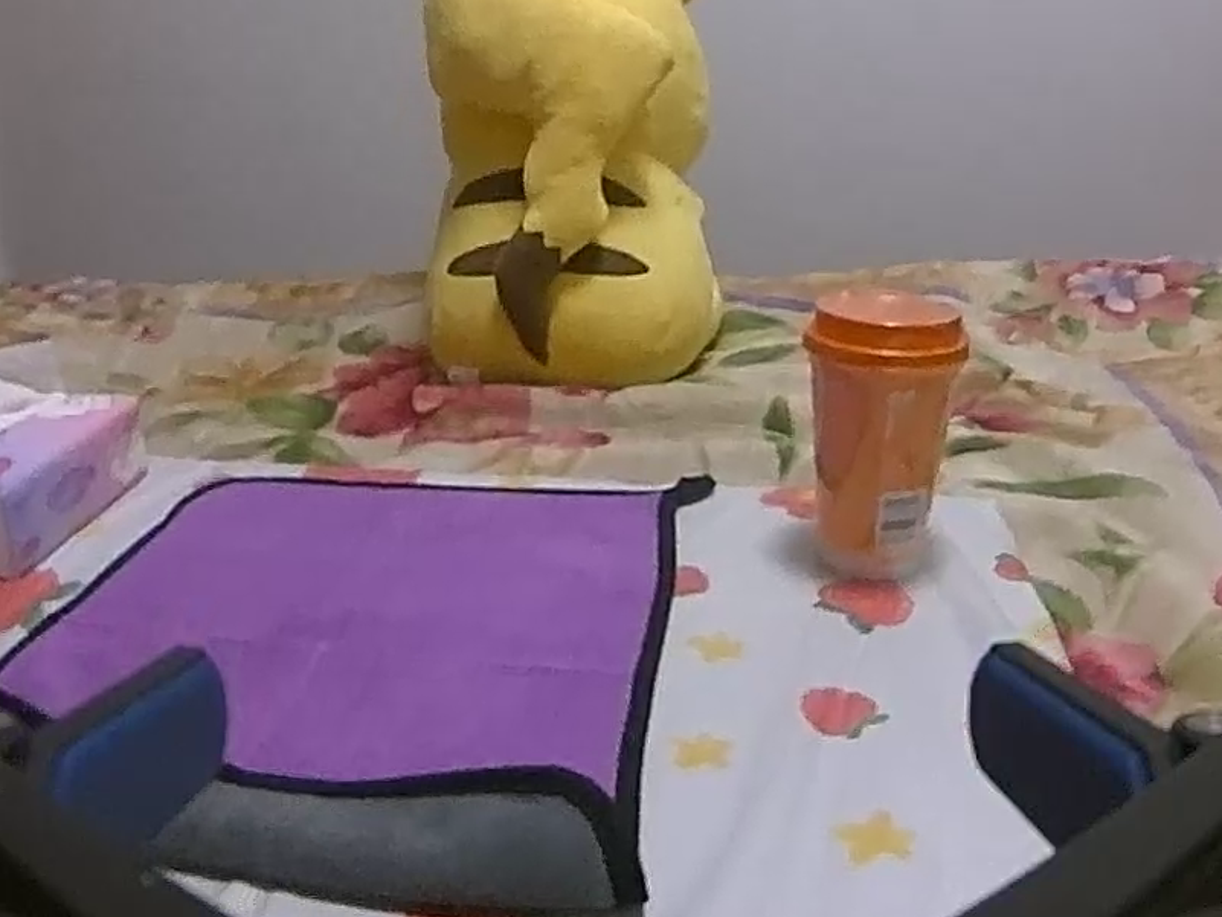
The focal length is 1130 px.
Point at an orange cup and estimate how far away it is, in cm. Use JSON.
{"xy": [890, 357], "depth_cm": 50.9}
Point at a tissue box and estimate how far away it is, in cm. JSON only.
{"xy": [0, 508], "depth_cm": 53.0}
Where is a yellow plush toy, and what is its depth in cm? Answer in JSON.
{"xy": [568, 75], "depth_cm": 80.2}
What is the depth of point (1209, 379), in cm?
86.8
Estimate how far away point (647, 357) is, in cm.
88.0
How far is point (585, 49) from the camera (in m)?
0.80
